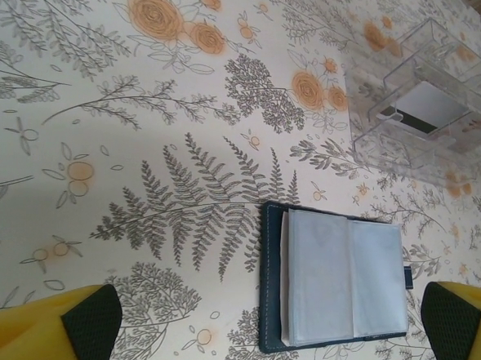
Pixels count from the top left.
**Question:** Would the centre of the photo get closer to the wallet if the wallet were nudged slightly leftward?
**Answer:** Yes

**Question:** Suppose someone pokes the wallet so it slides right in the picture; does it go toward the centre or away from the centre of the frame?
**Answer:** Away from the centre

